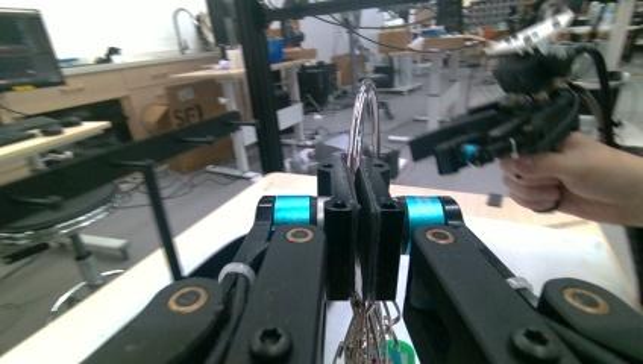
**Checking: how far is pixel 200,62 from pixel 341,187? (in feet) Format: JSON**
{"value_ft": 10.6}

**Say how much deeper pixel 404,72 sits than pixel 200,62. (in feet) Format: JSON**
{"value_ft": 5.7}

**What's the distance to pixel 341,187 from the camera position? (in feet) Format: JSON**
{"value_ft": 0.3}

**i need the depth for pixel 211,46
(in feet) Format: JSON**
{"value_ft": 10.8}

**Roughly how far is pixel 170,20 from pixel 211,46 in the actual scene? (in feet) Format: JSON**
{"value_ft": 1.4}

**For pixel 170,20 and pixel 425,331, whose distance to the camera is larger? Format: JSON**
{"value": "pixel 170,20"}

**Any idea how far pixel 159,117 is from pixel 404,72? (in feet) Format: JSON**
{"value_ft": 11.5}

